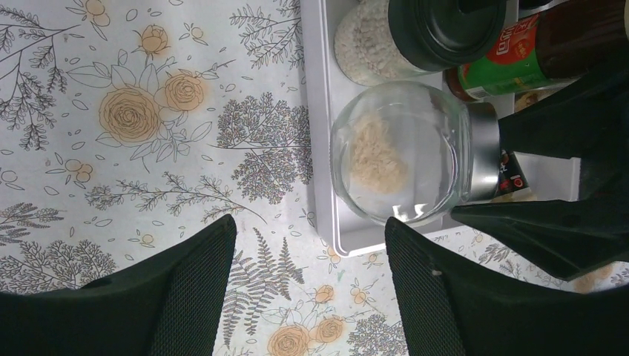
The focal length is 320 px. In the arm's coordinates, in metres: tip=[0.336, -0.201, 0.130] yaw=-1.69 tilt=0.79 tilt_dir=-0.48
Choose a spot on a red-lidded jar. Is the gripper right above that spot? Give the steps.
Red-lidded jar: at (547, 50)
Going straight down, the gripper lands at: (263, 182)
Offset right in the image ≈ 0.163 m
Offset up in the image ≈ 0.094 m
Image right, in the arm's axes = (cos(yaw), sin(yaw)) = (cos(-1.69), sin(-1.69)) = (-0.119, -0.993)
Image up, in the arm's axes = (-sin(yaw), cos(yaw)) = (0.993, -0.119)
Move = offset right × image right + offset up × image up = 0.163 × (-0.119, -0.993) + 0.094 × (0.993, -0.119) = (0.074, -0.173) m
New position = tip + move = (0.336, -0.201) + (0.074, -0.173) = (0.410, -0.374) m
Distance to move = √(0.074² + (-0.173)²) = 0.188 m
Lined up (within 0.02 m)? 0.188 ≥ 0.02, so no
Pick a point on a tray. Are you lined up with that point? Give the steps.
Tray: at (350, 233)
Going straight down, the gripper lands at: (263, 182)
Offset right in the image ≈ 0.080 m
Offset up in the image ≈ -0.051 m
Image right, in the arm's axes = (cos(yaw), sin(yaw)) = (cos(-1.69), sin(-1.69)) = (-0.119, -0.993)
Image up, in the arm's axes = (-sin(yaw), cos(yaw)) = (0.993, -0.119)
Move = offset right × image right + offset up × image up = 0.080 × (-0.119, -0.993) + (-0.051) × (0.993, -0.119) = (-0.060, -0.073) m
New position = tip + move = (0.336, -0.201) + (-0.060, -0.073) = (0.276, -0.274) m
Distance to move = √((-0.060)² + (-0.073)²) = 0.094 m
Lined up (within 0.02 m)? 0.094 ≥ 0.02, so no
